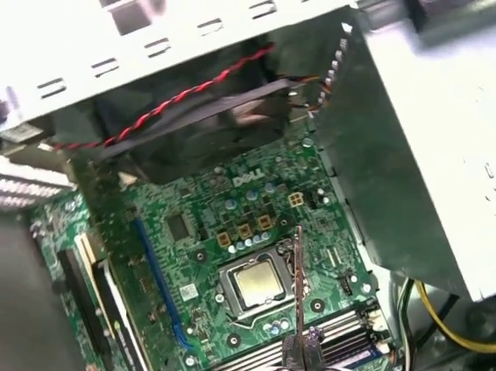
Could you tell me the width of the processor socket at column 256, row 282?
A. 7.9 cm
B. 3.9 cm
C. 5.6 cm
D. 11.3 cm
Answer:
C
Give the depth of the motherboard at column 172, row 275 relative to the camera.
A. 121.3 cm
B. 28.9 cm
C. 248.6 cm
D. 59.2 cm
Answer:
B
